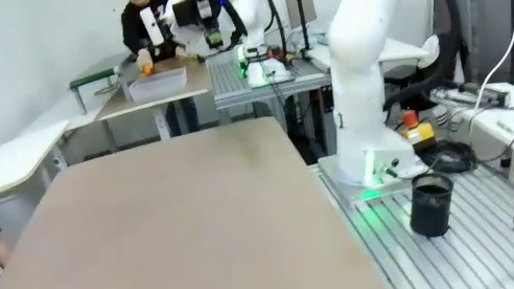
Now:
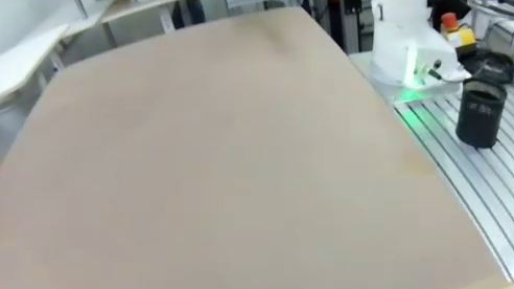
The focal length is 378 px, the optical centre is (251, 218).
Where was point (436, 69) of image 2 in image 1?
[393, 167]
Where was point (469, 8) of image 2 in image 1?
[432, 102]
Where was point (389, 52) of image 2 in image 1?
[349, 156]
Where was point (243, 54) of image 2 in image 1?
[221, 166]
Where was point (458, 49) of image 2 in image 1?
[415, 145]
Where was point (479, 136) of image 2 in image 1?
[430, 226]
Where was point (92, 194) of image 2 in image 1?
[92, 285]
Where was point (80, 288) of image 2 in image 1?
out of view
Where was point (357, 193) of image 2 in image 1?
[303, 287]
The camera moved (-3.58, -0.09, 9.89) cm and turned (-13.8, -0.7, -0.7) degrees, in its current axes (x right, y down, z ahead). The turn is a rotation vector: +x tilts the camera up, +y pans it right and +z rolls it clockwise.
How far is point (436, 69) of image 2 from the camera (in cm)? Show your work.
Match in image 1: (393, 167)
Lens distortion: too large to triangulate
Estimated depth ≈ 67.7 cm
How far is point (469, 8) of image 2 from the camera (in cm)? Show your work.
Match in image 1: (432, 102)
Lens distortion: too large to triangulate
Estimated depth ≈ 80.8 cm
